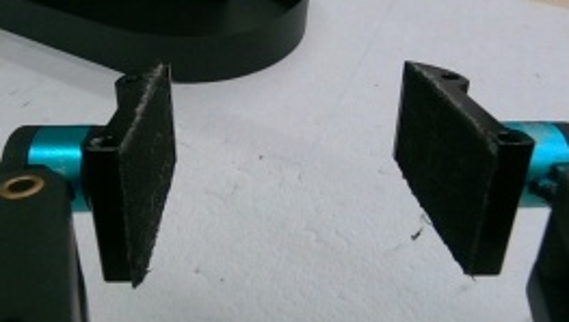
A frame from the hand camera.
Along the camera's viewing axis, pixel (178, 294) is 7 inches out.
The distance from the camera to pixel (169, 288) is 7 inches.
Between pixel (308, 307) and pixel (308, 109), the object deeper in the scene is pixel (308, 109).
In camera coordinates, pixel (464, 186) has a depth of 3 inches.
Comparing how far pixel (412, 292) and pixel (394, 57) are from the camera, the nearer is pixel (412, 292).
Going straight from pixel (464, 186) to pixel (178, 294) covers 5 inches.
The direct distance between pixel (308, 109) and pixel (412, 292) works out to 4 inches.
